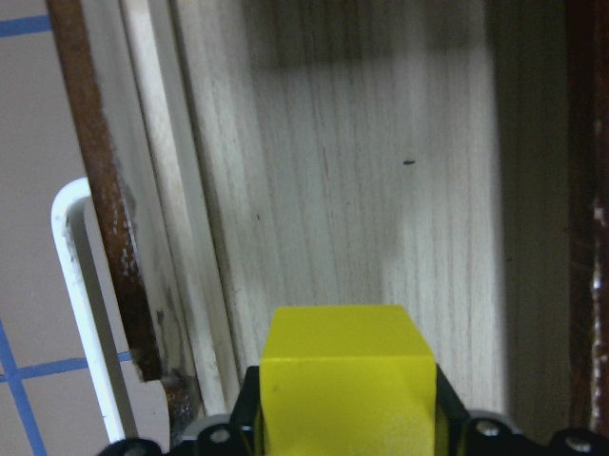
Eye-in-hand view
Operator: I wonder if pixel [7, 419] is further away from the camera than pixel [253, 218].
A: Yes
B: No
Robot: A
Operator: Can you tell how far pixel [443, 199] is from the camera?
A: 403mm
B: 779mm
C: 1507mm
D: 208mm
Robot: D
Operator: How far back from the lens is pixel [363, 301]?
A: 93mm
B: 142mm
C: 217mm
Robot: C
